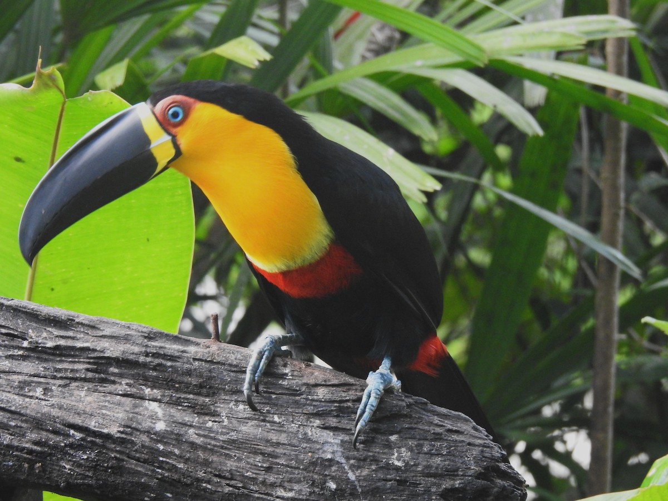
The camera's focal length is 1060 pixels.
1. Say which is more distant from the camera: the spot at <307, 215> or the spot at <494, 317>. Return JSON.
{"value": "spot at <494, 317>"}
2. Can you tell how far the toucan @ <279, 230> is from the camera in m? Return JSON.
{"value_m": 0.696}
3. Does the spot at <345, 193> lie farther from the camera than the spot at <360, 89>? Return JSON.
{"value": false}
4. How far would I have to move to get from the toucan @ <279, 230> to the spot at <494, 317> in a straight line in m? Return JSON.
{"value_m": 0.328}
